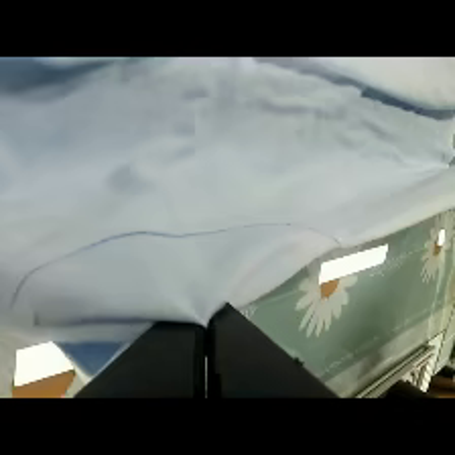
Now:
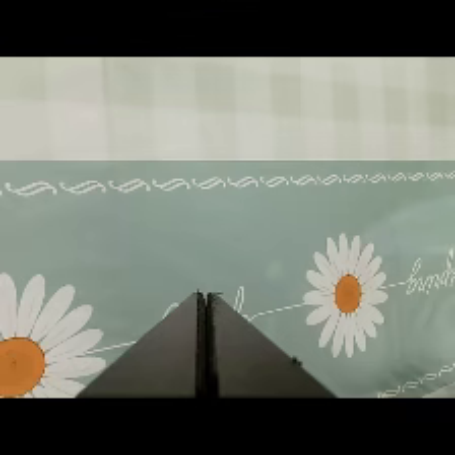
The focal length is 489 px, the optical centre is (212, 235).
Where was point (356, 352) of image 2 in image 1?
[322, 332]
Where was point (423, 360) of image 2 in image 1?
[363, 334]
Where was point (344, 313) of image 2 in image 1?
[322, 298]
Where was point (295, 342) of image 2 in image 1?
[282, 326]
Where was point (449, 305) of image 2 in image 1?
[393, 287]
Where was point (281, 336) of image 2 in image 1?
[273, 322]
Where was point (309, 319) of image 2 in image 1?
[297, 305]
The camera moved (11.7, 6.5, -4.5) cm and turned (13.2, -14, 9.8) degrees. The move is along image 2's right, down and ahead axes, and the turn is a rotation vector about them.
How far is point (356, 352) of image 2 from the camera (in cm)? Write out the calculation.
Match in image 1: (322, 332)
Lens distortion: small
With the camera's turn undone = (322, 332) rotated by (-13.2, 14, -9.8) degrees = (501, 438)
Parallax in x = 501 - 356 = 145 px
Pixels from centre = 501 - 212 = 289 px
Depth = (focal length * move right - pixels from centre * move ahead) / parallax = (489 * 11.7 - 289 * (-4.5)) / 145 = (5721.3 - (-1300.5)) / 145 = 7021.8 / 145 = 48.4 cm
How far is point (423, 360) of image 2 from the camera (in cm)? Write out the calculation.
Match in image 1: (363, 334)
Lens distortion: small
With the camera's turn undone = (363, 334) rotated by (-13.2, 14, -9.8) degrees = (556, 435)
Parallax in x = 556 - 423 = 133 px
Pixels from centre = 556 - 212 = 344 px
Depth = (focal length * move right - pixels from centre * move ahead) / parallax = (489 * 11.7 - 344 * (-4.5)) / 133 = (5721.3 - (-1548)) / 133 = 7269.3 / 133 = 54.7 cm
